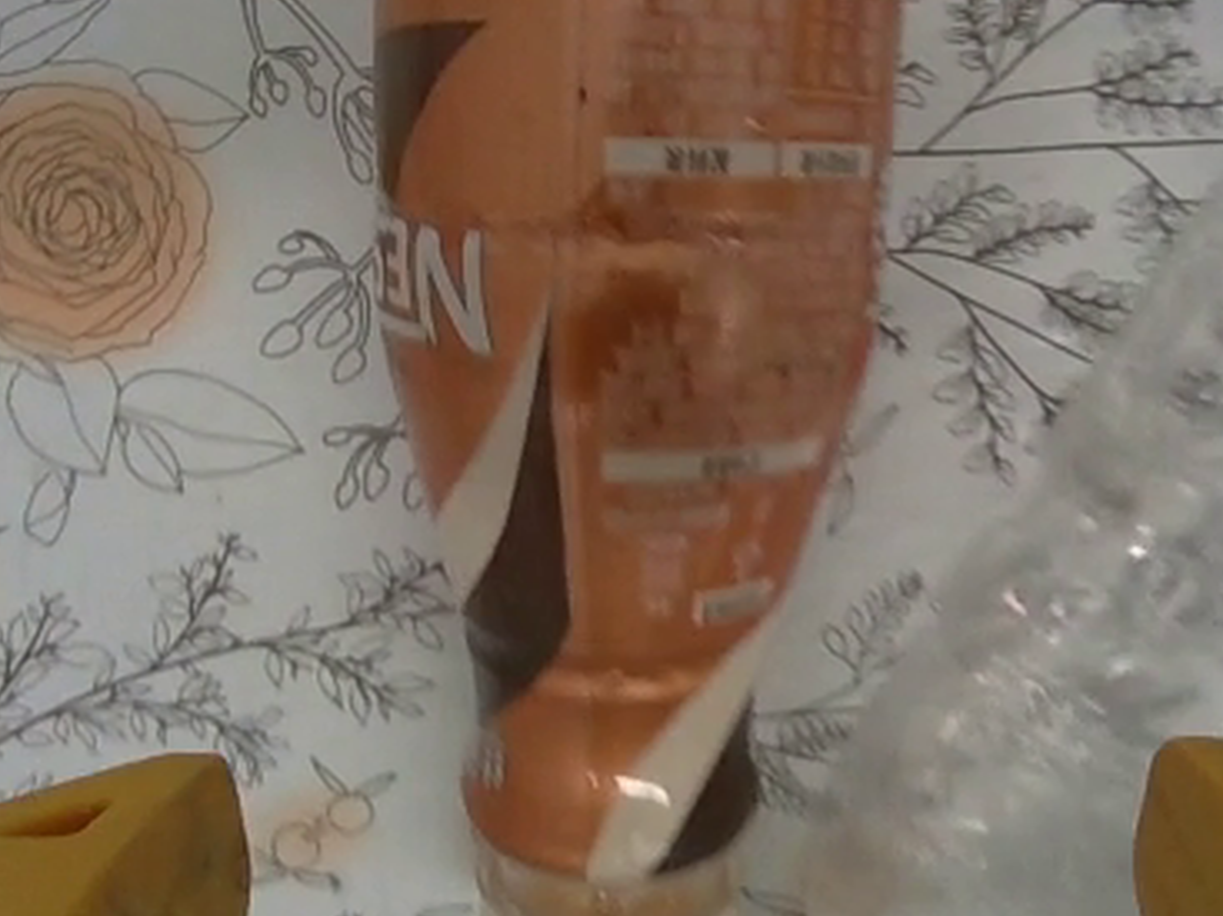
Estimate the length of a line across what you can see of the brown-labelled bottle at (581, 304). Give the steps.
Physical size ≈ 5.2 cm
Edges: (381, 304), (874, 304)
Apparent size = 874 − 381 = 493 px
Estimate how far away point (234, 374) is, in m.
0.18
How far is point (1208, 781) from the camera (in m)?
0.08
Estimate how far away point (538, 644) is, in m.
0.14
